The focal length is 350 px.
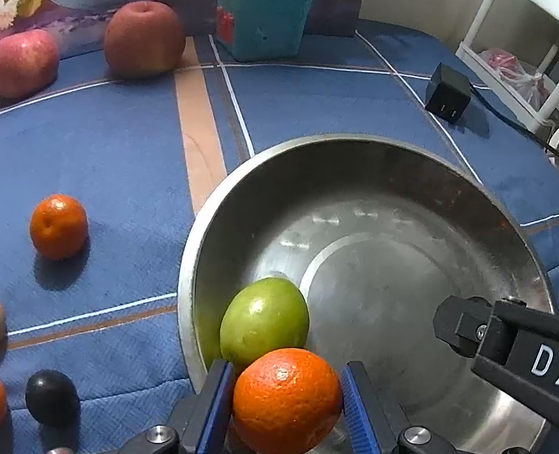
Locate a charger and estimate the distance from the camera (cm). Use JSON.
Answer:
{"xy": [449, 92], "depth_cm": 30.7}

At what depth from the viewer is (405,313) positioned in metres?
0.196

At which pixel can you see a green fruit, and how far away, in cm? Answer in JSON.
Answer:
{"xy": [264, 320], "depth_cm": 14.3}

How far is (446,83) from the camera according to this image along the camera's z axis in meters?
0.303

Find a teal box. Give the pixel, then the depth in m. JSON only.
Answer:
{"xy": [264, 17], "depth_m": 0.289}

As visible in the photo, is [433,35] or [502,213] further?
[433,35]

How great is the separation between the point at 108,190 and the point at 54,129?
9.8cm

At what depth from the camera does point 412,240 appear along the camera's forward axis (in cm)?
22.7

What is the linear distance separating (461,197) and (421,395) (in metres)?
0.143

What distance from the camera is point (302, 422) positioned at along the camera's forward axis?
0.092 meters

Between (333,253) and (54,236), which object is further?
(333,253)

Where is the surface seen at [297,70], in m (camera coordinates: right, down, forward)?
(0.017, -0.160, 0.328)

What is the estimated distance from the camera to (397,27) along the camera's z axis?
483 mm

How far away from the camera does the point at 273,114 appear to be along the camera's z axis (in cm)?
27.5

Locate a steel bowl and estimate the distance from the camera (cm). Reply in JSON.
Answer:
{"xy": [477, 196], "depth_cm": 22.4}

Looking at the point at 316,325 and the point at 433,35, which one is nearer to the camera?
the point at 316,325

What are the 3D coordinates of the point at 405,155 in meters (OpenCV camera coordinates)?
(0.088, -0.052, 0.232)

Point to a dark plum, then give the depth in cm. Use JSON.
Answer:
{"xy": [52, 398], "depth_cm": 11.9}

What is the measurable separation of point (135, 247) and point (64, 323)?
6.0cm

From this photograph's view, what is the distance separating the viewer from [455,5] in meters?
0.471

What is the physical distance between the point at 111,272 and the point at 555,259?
1.178ft

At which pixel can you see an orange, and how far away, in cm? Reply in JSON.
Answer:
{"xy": [287, 403], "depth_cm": 9.3}

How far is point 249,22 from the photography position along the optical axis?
29.2 cm
